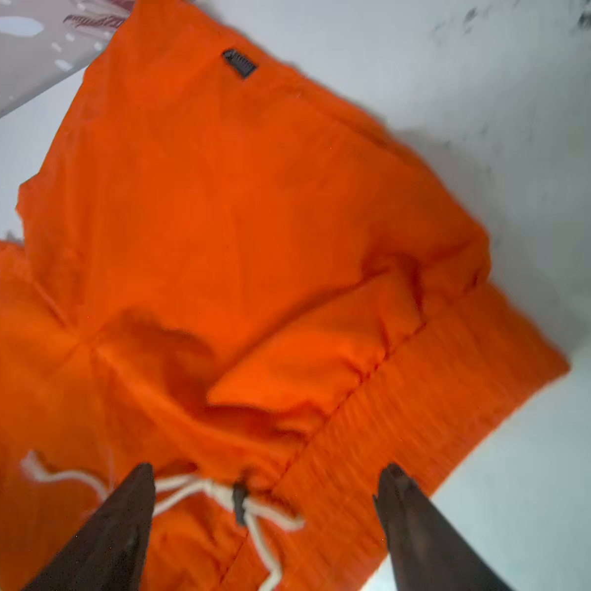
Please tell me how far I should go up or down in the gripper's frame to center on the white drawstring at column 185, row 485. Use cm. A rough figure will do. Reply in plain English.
The up/down offset of the white drawstring at column 185, row 485 from the tool axis, in the gripper's frame, is 12 cm down.
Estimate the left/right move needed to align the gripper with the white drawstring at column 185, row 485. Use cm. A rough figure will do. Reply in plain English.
The lateral offset of the white drawstring at column 185, row 485 from the gripper fingertips is 5 cm to the left.
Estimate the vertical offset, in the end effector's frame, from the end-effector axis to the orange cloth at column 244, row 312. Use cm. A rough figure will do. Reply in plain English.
The up/down move of the end effector in its own frame that lines it up with the orange cloth at column 244, row 312 is 3 cm down.
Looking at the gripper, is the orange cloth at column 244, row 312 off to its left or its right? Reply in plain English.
With the gripper as reference, the orange cloth at column 244, row 312 sits to the left.
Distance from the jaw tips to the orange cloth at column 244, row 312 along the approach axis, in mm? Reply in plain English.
The approach depth from the fingertips to the orange cloth at column 244, row 312 is about 145 mm.
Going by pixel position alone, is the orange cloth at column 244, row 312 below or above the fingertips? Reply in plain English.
The orange cloth at column 244, row 312 appears above the fingertips in the image.
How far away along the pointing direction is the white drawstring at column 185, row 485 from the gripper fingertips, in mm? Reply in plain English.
In the pointing direction, the distance still to close between the jaws and the white drawstring at column 185, row 485 is 83 mm.
